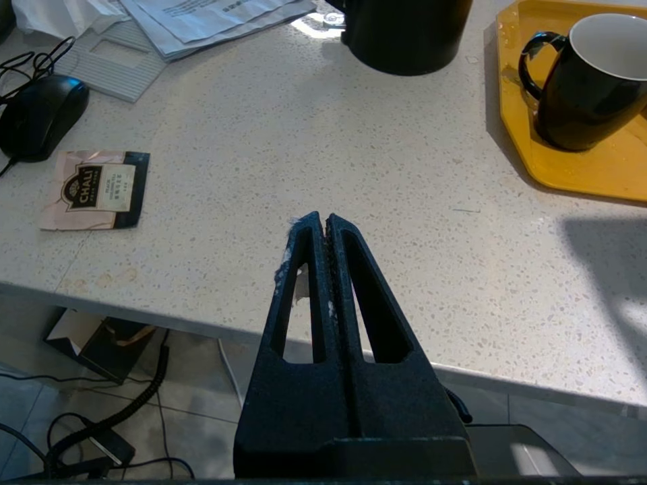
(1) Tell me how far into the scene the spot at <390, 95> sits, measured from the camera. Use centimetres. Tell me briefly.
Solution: 49.8cm or so.
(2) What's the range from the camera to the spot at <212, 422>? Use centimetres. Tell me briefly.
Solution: About 114.5cm.
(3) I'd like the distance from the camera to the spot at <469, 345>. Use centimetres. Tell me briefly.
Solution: Somewhere near 35.1cm.
